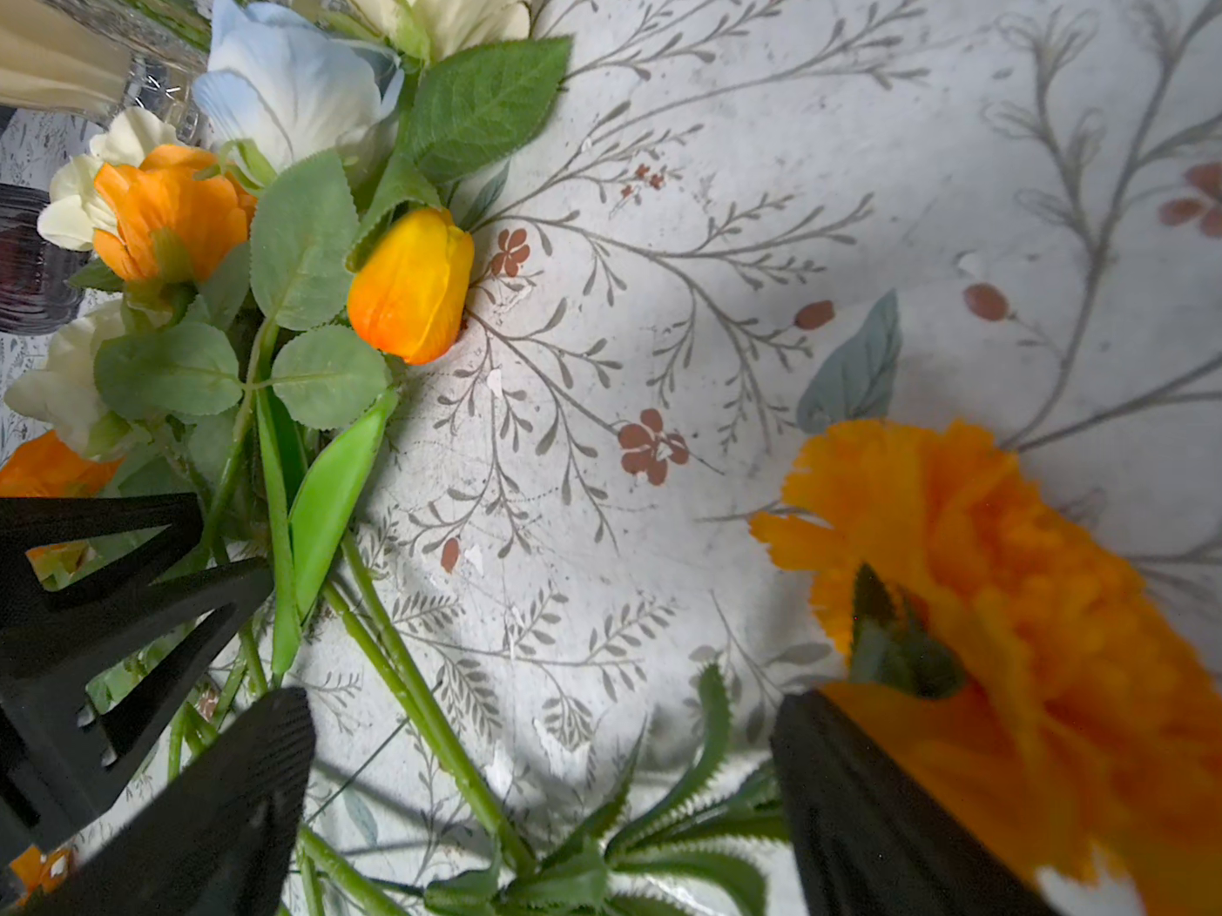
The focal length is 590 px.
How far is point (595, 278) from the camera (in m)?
0.171
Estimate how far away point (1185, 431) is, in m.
0.098
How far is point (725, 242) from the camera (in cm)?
14.9
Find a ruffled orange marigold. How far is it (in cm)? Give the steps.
Position in the image: (181, 217)
Endpoints: (174, 145), (174, 282)
Size in the image = 282 - 145 = 137 px
True size ~ 5.7 cm
Depth = focal length * true size / size in the image = 590 * 5.7 / 137 = 24.5 cm
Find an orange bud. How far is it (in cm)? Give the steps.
Position in the image: (408, 293)
Endpoints: (385, 351), (448, 211)
Size in the image = sqrt((448 - 385)**2 + (351 - 211)**2) = 154 px
True size ~ 4.4 cm
Depth = focal length * true size / size in the image = 590 * 4.4 / 154 = 16.9 cm
